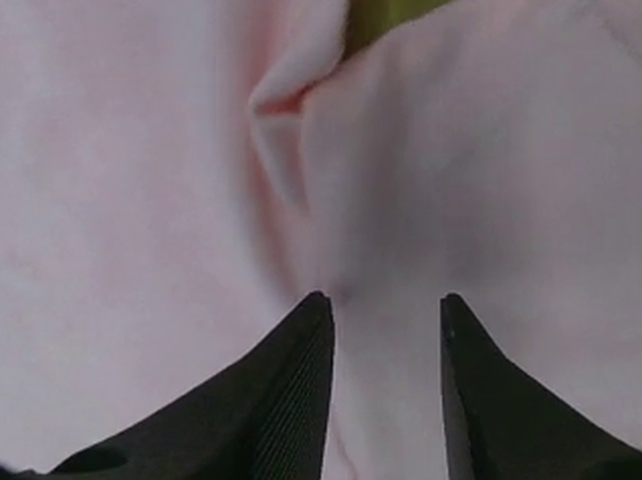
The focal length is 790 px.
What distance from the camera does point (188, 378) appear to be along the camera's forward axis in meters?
0.193

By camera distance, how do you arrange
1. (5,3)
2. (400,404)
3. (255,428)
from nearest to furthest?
(255,428), (5,3), (400,404)

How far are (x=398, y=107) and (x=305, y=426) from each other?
62mm

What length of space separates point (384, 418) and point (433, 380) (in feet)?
0.057

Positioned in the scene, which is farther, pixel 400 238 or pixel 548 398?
pixel 400 238

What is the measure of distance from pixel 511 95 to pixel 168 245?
80mm

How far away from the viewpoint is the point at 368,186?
0.156 m

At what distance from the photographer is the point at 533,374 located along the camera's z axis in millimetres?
167

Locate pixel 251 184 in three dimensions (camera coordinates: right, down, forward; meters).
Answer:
(-0.014, -0.011, 0.163)

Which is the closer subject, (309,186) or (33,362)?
(309,186)

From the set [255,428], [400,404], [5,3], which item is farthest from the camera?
[400,404]

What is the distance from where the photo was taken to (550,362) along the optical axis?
16.5 cm

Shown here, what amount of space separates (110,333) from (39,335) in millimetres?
18

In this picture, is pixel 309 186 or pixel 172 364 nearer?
pixel 309 186

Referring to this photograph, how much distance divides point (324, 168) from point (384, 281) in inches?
1.12

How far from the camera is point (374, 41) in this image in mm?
142

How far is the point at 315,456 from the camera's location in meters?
0.126

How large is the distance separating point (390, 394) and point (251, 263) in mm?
45

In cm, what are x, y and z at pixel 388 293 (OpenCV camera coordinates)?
(1.5, 1.1, 16.8)

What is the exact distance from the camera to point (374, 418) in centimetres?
18.8

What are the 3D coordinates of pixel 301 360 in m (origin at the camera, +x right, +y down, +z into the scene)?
(-0.002, 0.017, 0.111)

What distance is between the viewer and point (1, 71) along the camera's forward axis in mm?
162

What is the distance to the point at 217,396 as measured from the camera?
0.315 ft
